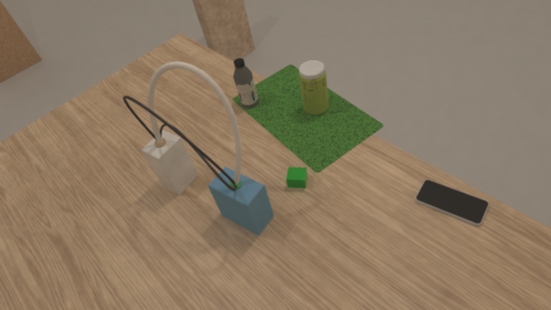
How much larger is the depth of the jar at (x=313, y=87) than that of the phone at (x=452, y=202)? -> 0.19 m
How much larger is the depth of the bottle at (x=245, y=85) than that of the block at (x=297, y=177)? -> 0.18 m
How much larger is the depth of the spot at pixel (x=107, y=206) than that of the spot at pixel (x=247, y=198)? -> 0.21 m
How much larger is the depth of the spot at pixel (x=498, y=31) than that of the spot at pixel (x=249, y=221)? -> 1.34 m
